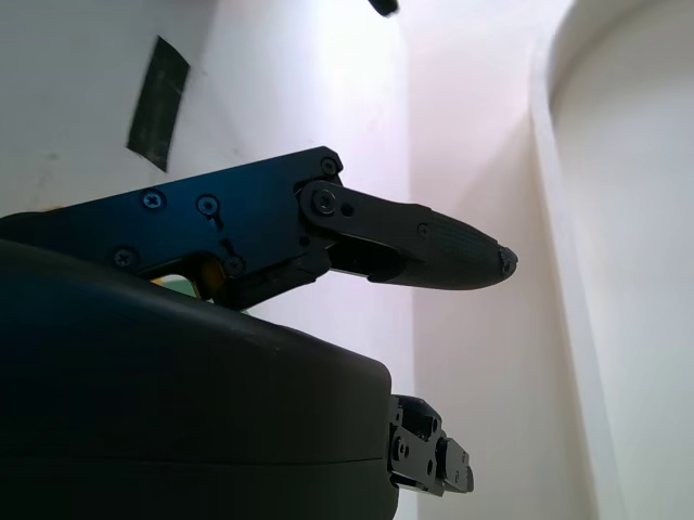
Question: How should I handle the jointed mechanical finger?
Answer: Keep your own fingers clear of its joints and don't force it to bend.

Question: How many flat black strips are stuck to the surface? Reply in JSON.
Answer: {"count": 1}

Question: By how much does the camera's distance to pixel x=407, y=365 exceed its distance to the tape at x=158, y=102?
Answer: ~43.0 cm

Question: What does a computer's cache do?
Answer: It keeps frequently used data close at hand so it can be accessed faster.

Question: Estimate the distance from the camera to pixel x=643, y=440.
Answer: ~60.2 cm

Question: What's the range from the camera to pixel x=418, y=158?
Answer: ~88.3 cm

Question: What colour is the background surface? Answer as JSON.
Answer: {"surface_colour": "white"}

